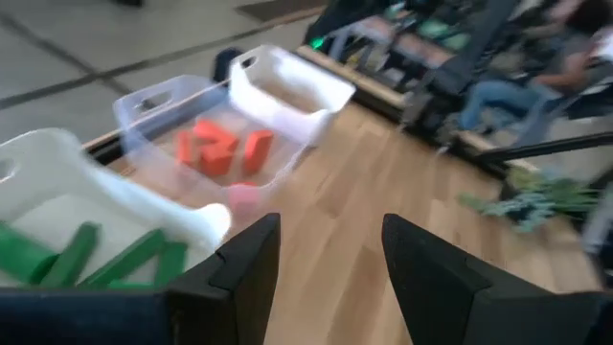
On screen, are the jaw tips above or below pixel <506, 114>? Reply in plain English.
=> The jaw tips appear below pixel <506, 114> in the image.
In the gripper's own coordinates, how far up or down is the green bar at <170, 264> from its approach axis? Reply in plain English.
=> Move the gripper 0.123 m down.
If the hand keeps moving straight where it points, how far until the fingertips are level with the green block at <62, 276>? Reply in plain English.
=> I'd say 0.108 m.
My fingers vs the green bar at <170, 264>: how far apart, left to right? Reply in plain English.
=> Something like 0.141 m left.
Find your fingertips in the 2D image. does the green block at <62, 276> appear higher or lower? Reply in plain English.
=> The green block at <62, 276> is lower in the 2D image.
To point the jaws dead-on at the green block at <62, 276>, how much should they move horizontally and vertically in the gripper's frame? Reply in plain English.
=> Approximately 0.210 m left and 0.106 m down.
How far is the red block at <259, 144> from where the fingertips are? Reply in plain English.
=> 0.320 m in a straight line.
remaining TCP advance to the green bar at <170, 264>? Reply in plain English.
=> That'd be 0.148 m.
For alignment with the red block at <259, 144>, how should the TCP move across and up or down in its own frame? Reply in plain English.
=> Go 0.078 m left and 0.047 m down.
